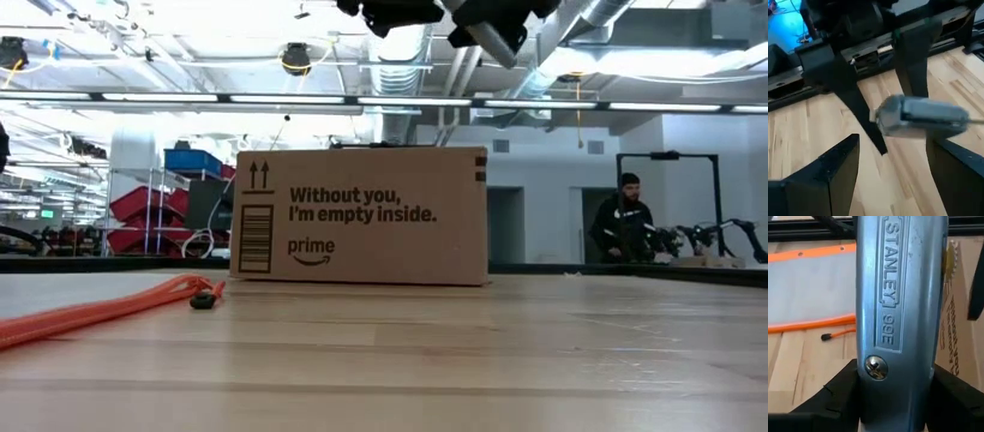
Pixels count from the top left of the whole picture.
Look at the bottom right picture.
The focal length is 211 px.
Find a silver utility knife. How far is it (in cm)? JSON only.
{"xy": [895, 312], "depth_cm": 7.2}
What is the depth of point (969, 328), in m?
0.224
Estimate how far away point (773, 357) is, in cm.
37.8
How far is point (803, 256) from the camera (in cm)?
52.9
